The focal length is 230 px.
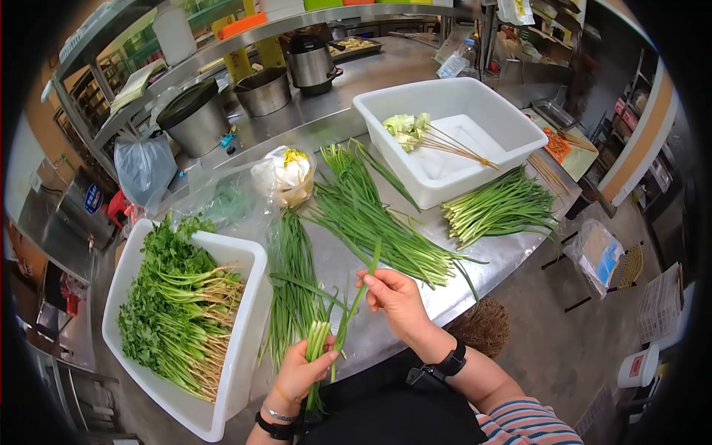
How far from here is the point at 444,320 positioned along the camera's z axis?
16.17 inches

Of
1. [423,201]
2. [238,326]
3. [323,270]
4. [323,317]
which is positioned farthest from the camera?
[423,201]

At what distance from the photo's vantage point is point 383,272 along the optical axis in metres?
0.34

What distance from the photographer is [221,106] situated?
563 millimetres

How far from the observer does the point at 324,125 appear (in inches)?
27.80

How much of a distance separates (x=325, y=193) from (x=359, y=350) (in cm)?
39.5

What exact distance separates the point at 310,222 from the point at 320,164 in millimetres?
202

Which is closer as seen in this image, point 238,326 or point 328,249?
point 238,326

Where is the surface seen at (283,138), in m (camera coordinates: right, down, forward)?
(-0.220, -0.270, 0.677)

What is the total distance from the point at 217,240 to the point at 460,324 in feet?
2.37

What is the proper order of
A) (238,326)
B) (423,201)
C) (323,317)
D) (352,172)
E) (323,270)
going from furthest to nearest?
(352,172) > (423,201) > (323,270) > (323,317) > (238,326)

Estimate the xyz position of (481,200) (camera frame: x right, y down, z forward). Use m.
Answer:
(0.309, -0.051, 0.483)

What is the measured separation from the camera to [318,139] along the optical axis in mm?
695

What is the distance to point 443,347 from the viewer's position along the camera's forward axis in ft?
0.91

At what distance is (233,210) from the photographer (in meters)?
0.53

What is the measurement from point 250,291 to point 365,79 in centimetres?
235.5

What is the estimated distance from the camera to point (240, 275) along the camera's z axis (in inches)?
17.33

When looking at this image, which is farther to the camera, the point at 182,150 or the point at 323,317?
the point at 182,150

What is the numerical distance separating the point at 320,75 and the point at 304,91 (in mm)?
86

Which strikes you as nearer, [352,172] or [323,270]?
[323,270]

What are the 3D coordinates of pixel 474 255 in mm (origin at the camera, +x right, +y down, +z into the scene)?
(282, 77, 470)

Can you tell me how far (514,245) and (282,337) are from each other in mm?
578

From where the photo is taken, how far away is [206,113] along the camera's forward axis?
0.50 meters
